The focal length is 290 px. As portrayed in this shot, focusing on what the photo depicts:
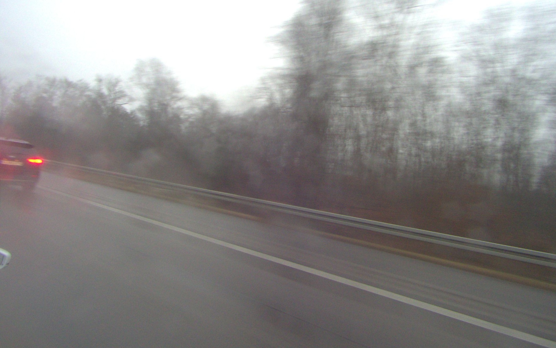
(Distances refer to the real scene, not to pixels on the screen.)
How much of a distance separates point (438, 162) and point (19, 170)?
3068cm

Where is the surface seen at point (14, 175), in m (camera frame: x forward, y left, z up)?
(8.06, 7.48, 0.17)

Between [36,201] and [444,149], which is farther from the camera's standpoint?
[444,149]

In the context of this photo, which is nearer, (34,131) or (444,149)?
(34,131)

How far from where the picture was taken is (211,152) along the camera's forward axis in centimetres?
2838

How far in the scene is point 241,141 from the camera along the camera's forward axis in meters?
26.1

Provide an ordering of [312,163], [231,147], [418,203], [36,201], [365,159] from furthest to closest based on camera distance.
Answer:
[312,163]
[231,147]
[365,159]
[418,203]
[36,201]

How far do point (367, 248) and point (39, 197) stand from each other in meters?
9.88

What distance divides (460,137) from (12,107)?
102ft

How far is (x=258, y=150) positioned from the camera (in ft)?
85.5

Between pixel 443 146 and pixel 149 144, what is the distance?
43.5 m

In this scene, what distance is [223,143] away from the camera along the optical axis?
28.6 metres

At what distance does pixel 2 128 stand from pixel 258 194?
63.0 feet

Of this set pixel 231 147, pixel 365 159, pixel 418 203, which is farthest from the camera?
pixel 231 147

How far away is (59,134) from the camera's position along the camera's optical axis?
877cm

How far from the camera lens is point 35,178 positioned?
844 cm

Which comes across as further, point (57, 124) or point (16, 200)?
point (57, 124)

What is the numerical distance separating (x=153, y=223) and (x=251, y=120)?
20390mm

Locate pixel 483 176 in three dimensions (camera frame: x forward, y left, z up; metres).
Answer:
(23.15, -16.57, 0.38)

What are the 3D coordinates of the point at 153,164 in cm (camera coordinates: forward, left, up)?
(4913, 2167, 279)

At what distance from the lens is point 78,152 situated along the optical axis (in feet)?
30.0

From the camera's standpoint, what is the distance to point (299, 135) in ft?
86.0

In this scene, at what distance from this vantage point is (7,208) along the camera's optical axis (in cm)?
787
